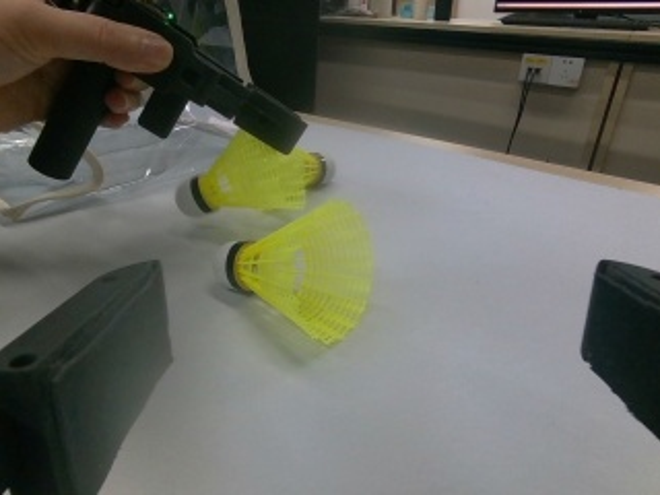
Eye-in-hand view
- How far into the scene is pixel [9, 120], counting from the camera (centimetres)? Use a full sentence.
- From the viewpoint of this photo, pixel [9, 120] is 24.6 cm away.
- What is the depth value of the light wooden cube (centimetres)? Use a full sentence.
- I can't answer that: there isn't a light wooden cube in the photo.
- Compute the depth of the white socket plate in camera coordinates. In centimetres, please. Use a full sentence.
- The picture puts the white socket plate at a depth of 151.9 cm.
